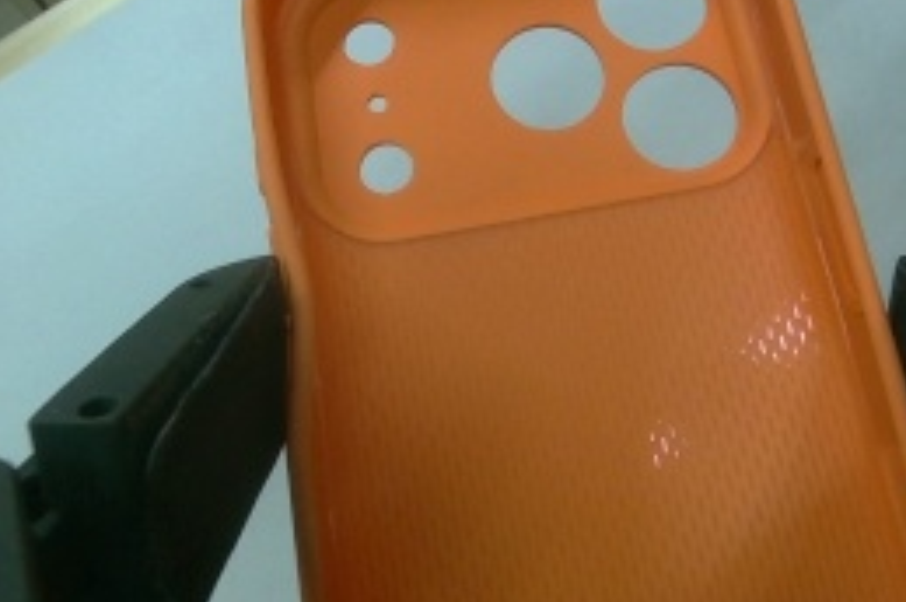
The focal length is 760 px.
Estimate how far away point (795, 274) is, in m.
0.10
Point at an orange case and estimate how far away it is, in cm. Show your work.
Pixel: (606, 435)
Edges: (295, 317), (866, 259)
Apparent size = √((866 − 295)² + (317 − 259)²) = 574 px
Physical size ≈ 6.7 cm
Depth = focal length × physical size ÷ apparent size = 760 × 6.7 ÷ 574 = 8.9 cm
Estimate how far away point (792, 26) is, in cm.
9.4
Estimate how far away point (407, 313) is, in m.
0.10
